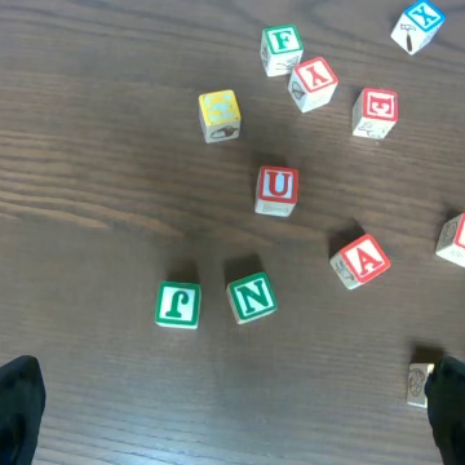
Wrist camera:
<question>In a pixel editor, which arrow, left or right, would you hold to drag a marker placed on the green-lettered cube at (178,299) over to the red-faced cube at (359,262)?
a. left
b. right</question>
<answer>b. right</answer>
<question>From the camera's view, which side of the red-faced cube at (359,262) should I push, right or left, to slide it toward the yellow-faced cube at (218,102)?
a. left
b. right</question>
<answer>b. right</answer>
